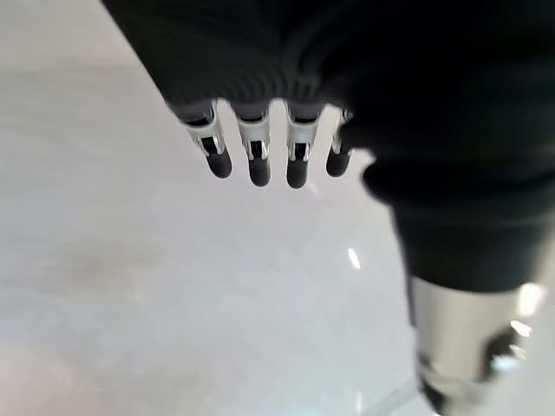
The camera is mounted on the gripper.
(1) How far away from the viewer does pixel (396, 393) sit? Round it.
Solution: roughly 64 centimeters
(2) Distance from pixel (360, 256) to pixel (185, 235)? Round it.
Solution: roughly 44 centimeters
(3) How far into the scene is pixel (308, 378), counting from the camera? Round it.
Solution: roughly 59 centimeters
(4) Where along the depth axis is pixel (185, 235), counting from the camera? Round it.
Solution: roughly 61 centimeters
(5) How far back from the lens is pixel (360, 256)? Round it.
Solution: roughly 72 centimeters
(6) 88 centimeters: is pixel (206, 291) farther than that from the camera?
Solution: no
